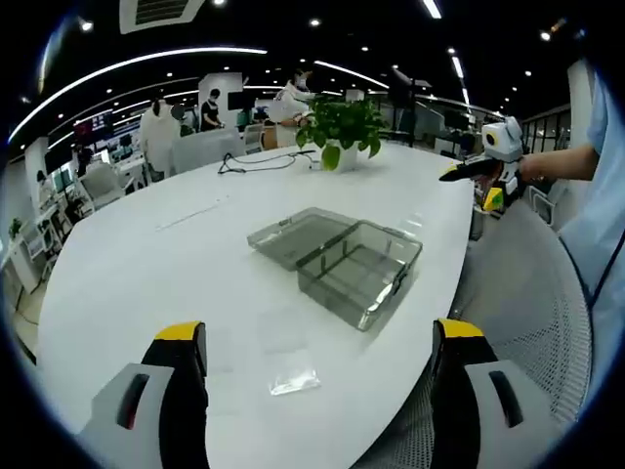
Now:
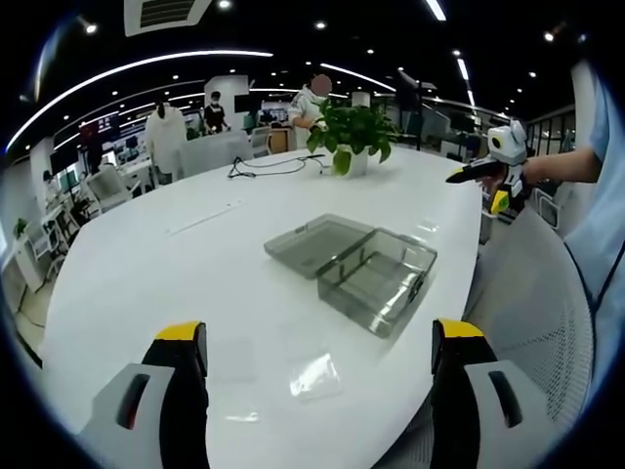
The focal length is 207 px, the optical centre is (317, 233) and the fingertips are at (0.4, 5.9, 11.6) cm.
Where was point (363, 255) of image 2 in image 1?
[346, 248]
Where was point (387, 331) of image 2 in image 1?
[368, 324]
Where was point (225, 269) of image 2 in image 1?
[210, 262]
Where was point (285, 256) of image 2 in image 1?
[268, 249]
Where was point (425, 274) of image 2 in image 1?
[409, 266]
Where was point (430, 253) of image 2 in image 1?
[415, 245]
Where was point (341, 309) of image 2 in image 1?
[321, 301]
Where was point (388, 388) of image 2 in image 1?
[368, 383]
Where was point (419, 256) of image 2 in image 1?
[406, 249]
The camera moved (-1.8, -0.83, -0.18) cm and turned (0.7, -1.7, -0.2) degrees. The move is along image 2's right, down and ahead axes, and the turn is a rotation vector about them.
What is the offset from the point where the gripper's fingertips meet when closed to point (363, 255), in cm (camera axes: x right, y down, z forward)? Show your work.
Match in image 1: (346, 248)
Lens distortion: too large to triangulate
Depth ≈ 33.8 cm
Right of the camera ≈ 7.8 cm
Down from the camera ≈ 3.7 cm
From the fingertips = (right, down, depth) − fingertips = (7.8, 3.7, 33.8) − (0.4, 5.9, 11.6) = (7.4, -2.2, 22.2) cm
If I closed now, would that point be between the fingertips? no
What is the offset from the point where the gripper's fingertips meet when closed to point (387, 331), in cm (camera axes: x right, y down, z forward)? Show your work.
Match in image 1: (368, 324)
Lens distortion: too large to triangulate
Depth ≈ 21.9 cm
Right of the camera ≈ 8.4 cm
Down from the camera ≈ 11.9 cm
From the fingertips = (right, down, depth) − fingertips = (8.4, 11.9, 21.9) − (0.4, 5.9, 11.6) = (8.0, 6.0, 10.3) cm
If I closed now, would that point be between the fingertips? no
